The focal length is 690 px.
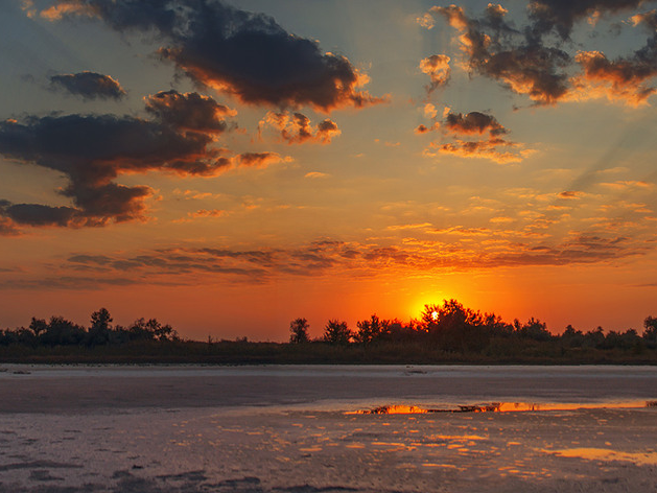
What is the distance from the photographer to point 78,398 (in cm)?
1832

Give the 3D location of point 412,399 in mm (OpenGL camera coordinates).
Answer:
(2434, -4471, -20091)

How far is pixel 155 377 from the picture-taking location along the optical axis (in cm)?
2766

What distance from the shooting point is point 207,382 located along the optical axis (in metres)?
25.1

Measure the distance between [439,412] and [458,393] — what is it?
5.93 m

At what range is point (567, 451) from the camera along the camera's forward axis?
10911 mm

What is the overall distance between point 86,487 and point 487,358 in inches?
1696

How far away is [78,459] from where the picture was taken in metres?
9.42

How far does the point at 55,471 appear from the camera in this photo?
8573mm

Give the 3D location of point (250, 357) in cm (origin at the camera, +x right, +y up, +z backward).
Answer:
(-500, -711, -4373)

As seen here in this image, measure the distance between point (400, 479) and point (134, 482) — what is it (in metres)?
3.23

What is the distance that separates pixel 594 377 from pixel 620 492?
25.7 meters

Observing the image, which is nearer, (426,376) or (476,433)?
(476,433)

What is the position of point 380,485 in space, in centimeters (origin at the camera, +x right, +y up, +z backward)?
(62, -285, -821)

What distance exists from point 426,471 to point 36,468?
506 centimetres

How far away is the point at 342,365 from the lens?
133 ft

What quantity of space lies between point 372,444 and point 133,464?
398 cm

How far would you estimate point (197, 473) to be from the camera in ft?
28.4

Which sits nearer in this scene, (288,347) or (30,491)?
(30,491)

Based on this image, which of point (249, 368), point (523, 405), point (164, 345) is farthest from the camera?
point (164, 345)

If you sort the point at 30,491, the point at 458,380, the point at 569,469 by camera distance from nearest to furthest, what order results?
1. the point at 30,491
2. the point at 569,469
3. the point at 458,380

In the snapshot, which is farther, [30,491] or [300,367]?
[300,367]

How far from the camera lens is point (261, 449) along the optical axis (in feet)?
34.9
